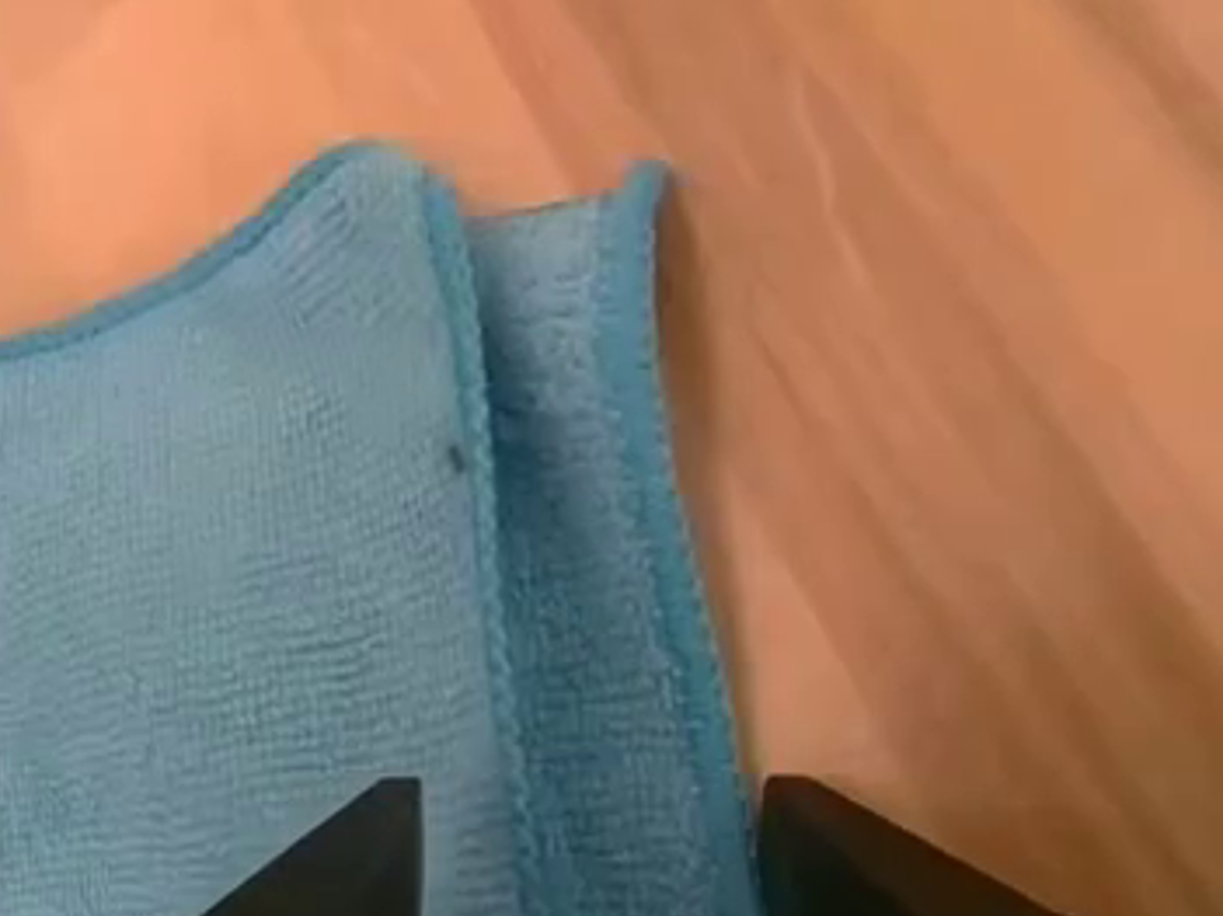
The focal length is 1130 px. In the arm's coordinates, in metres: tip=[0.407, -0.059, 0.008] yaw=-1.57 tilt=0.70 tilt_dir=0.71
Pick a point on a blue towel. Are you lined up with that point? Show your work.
Blue towel: pixel (221, 555)
Going straight down, the gripper lands at: (647, 815)
Offset right in the image ≈ -0.057 m
Offset up in the image ≈ 0.032 m
Image right, in the arm's axes = (cos(yaw), sin(yaw)) = (cos(-1.57), sin(-1.57)) = (0.001, -1.000)
Image up, in the arm's axes = (-sin(yaw), cos(yaw)) = (1.000, 0.001)
Move = offset right * image right + offset up * image up = -0.057 * (0.001, -1.000) + 0.032 * (1.000, 0.001) = (0.032, 0.057) m
Target = tip + move = (0.407, -0.059) + (0.032, 0.057) = (0.439, -0.002) m
Distance to move = sqrt(0.032^2 + 0.057^2) = 0.065 m
Lined up (within 0.02 m)? 0.065 >= 0.02, so no
